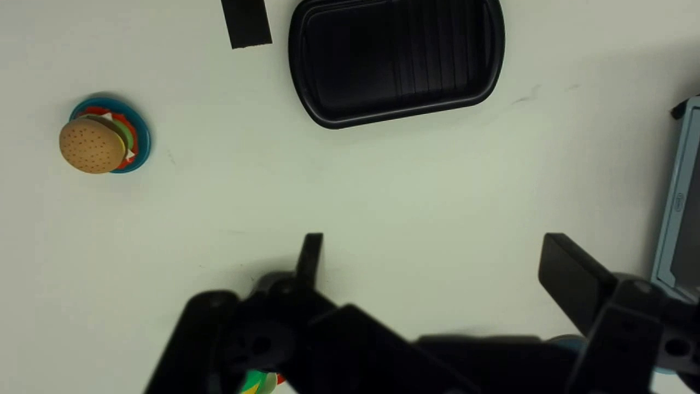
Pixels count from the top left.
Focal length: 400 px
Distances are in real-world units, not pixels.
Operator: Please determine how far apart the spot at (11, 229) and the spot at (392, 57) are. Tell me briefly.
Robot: Close to 56.7cm.
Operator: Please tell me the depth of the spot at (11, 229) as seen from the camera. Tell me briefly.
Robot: About 55.6cm.
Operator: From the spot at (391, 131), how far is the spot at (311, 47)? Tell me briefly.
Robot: Looks like 14.6cm.
